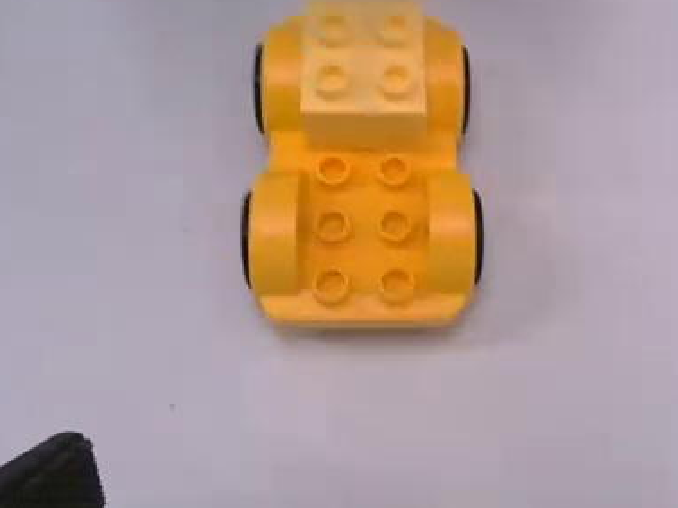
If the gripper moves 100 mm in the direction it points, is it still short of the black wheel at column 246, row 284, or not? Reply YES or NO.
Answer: NO.
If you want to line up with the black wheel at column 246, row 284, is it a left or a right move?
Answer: Left.
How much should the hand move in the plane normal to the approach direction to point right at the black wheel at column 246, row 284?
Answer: 44 mm to the left, then 22 mm down.
